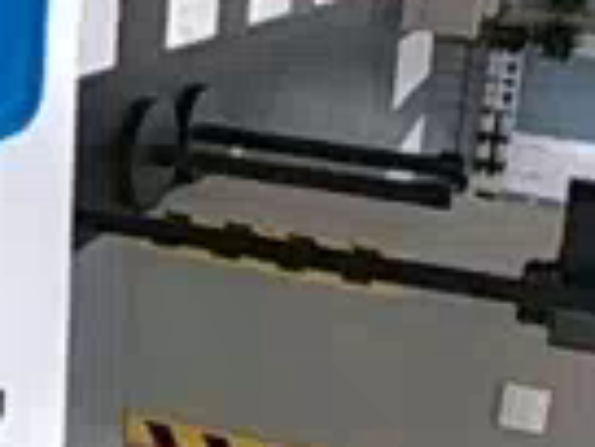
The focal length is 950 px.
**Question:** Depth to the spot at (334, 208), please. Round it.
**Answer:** roughly 2.9 m

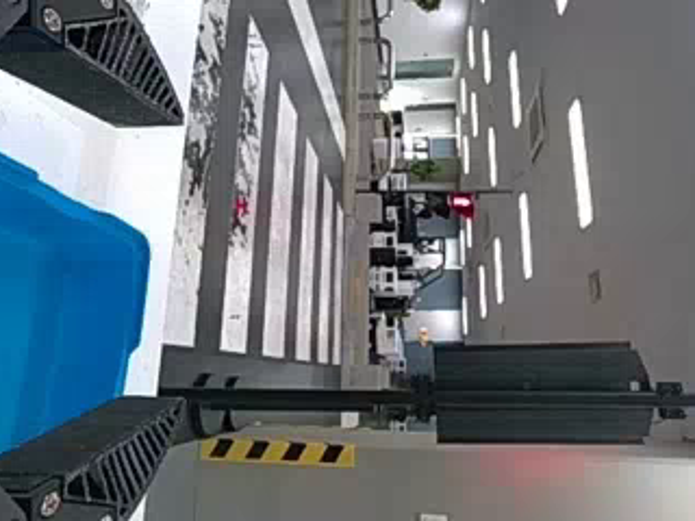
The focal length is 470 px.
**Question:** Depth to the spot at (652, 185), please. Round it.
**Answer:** roughly 3.2 m

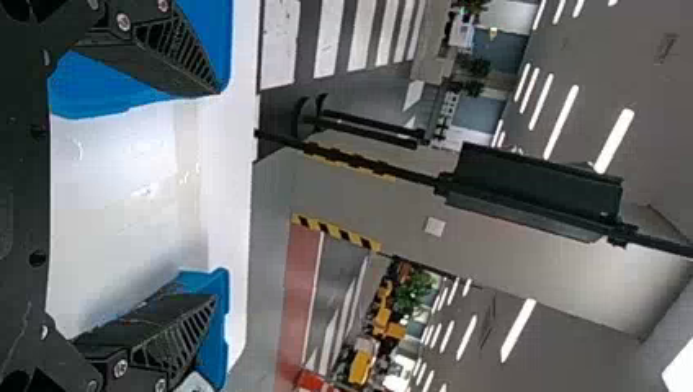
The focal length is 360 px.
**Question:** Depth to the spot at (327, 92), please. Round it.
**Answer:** roughly 3.0 m

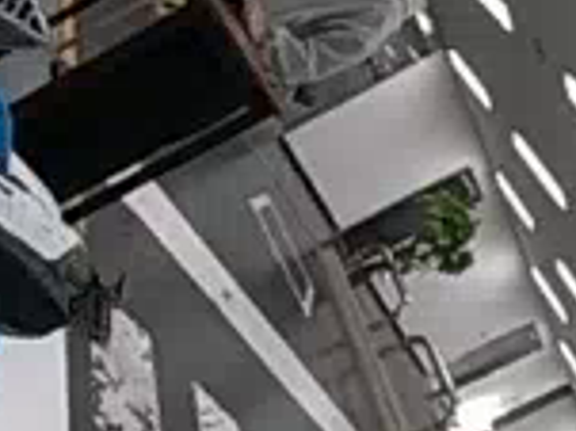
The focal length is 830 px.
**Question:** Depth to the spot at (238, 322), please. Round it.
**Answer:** roughly 4.7 m

